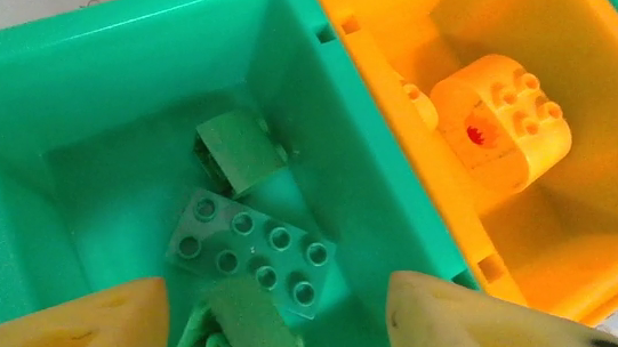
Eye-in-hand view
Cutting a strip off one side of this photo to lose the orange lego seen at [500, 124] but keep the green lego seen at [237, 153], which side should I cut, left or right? Right.
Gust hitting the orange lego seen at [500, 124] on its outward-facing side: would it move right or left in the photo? Left.
